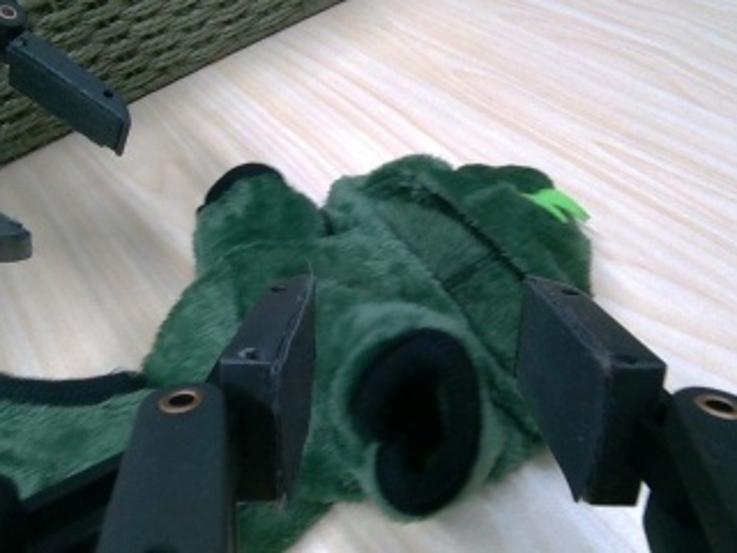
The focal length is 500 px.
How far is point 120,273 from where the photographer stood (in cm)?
24.2

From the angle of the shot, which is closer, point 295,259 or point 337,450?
point 337,450

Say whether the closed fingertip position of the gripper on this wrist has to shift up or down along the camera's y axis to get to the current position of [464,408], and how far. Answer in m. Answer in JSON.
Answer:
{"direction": "down", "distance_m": 0.026}

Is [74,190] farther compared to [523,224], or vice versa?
[74,190]

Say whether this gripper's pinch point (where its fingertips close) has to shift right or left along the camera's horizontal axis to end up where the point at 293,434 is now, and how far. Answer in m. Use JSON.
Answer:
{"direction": "left", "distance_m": 0.020}

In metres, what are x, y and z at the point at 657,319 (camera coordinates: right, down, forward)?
(0.117, 0.017, 0.201)

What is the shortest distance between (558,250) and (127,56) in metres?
0.280

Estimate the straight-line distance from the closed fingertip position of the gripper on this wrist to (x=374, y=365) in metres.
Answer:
0.023

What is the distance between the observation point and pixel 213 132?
29.8 centimetres

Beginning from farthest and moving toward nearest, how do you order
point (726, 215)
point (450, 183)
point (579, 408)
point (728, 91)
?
point (728, 91) → point (726, 215) → point (450, 183) → point (579, 408)

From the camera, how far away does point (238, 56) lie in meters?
0.343

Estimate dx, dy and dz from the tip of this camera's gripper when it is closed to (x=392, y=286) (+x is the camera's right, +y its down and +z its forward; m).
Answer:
(0.000, -0.003, 0.072)

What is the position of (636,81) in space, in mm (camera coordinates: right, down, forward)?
(154, -112, 286)

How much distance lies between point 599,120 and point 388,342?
0.213 meters

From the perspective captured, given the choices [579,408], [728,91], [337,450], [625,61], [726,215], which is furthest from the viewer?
[625,61]

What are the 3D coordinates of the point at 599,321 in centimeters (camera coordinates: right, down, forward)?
(3.7, 0.7, 8.0)

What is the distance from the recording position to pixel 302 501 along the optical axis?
165mm

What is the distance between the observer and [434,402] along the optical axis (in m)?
0.126

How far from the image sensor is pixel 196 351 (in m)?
0.168

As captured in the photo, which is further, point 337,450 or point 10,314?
point 10,314

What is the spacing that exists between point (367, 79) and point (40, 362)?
0.235 m

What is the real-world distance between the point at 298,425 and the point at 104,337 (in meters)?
0.175

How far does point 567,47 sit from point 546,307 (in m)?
0.286

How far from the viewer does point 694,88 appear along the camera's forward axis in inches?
10.95

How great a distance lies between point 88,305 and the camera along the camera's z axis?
0.766 ft

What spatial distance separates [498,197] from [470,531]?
0.374 feet

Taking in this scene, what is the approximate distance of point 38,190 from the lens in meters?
0.285
